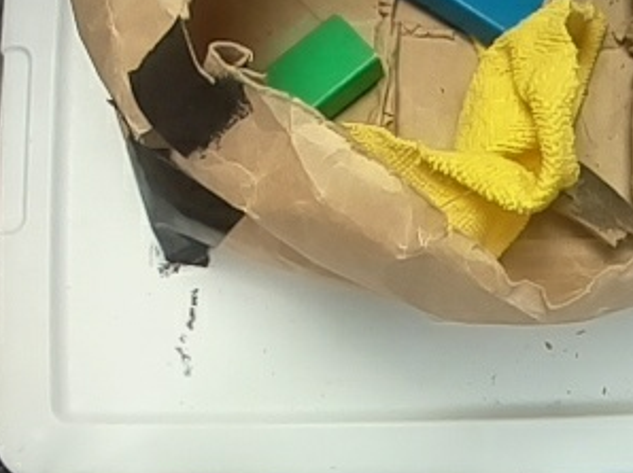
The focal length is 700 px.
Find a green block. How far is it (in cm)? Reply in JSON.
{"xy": [332, 68], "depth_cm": 27.8}
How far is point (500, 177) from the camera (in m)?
0.240
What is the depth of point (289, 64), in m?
0.281
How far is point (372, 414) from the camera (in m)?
0.286
